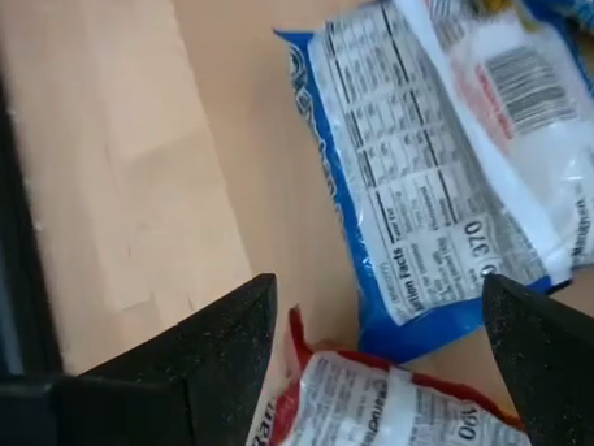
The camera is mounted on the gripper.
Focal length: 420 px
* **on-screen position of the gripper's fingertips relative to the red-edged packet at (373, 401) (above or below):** above
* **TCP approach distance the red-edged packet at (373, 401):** 1.3 cm
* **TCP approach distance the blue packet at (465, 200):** 3.9 cm
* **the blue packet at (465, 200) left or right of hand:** right
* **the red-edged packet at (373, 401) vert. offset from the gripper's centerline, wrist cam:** down by 4.9 cm
